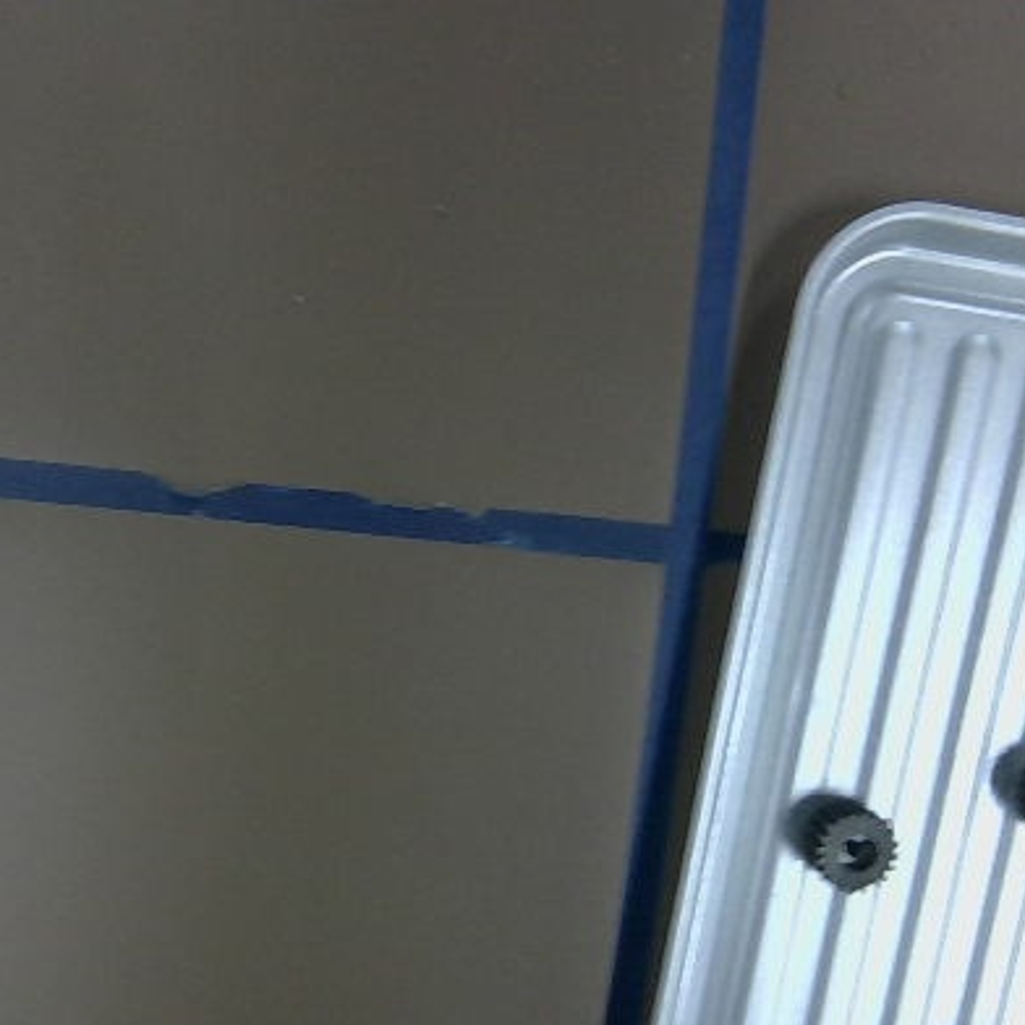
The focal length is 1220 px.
(1) Should a centred tool travel towards or away from the left side of the frame to grab the ribbed metal tray at pixel column 1021, row 537?
A: away from
B: towards
Solution: A
(2) Would tapping the ribbed metal tray at pixel column 1021, row 537 from the left move it closer to the middle of the image?
A: yes
B: no
Solution: B
